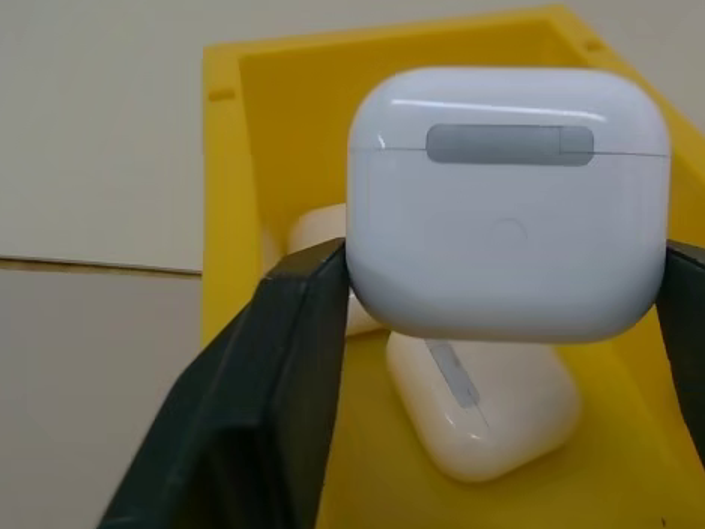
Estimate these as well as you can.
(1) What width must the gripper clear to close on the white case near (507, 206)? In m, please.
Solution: 0.050 meters
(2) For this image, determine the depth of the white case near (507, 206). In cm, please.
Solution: 9.0 centimeters
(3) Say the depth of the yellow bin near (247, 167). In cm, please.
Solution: 14.2 centimeters
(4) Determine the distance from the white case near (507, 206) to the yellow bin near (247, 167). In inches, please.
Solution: 3.1 inches
